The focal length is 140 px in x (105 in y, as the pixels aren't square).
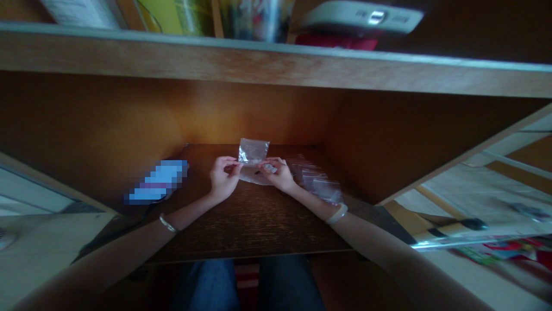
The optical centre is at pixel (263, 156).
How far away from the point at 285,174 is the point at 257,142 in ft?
0.404

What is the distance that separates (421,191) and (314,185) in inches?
12.97

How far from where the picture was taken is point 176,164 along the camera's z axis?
379 millimetres

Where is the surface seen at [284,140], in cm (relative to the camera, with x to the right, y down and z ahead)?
(8.9, -8.9, 58.3)

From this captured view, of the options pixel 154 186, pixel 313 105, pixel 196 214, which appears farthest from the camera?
pixel 313 105

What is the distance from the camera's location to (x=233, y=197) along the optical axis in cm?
34.4

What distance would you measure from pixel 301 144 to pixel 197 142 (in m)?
0.433

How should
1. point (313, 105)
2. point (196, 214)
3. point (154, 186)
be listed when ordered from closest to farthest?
point (196, 214) < point (154, 186) < point (313, 105)

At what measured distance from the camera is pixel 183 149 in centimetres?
53.7

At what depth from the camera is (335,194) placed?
13.97 inches

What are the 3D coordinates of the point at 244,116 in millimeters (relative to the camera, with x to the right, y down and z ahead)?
(-69, -191, 496)

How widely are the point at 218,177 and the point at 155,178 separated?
157mm

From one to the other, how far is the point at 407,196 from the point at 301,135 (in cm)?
47.5

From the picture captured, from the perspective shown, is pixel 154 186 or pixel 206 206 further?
pixel 154 186

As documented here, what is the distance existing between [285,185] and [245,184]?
0.117 meters

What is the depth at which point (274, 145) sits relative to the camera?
0.615m

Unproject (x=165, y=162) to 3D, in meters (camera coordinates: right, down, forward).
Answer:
(-0.251, 0.020, 0.352)

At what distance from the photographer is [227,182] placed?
30.3cm

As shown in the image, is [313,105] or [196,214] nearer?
[196,214]

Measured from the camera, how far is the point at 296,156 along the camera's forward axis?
51.4 cm

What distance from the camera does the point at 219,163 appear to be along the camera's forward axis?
31.8cm

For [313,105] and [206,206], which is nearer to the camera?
[206,206]

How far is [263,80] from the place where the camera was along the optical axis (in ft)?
0.350
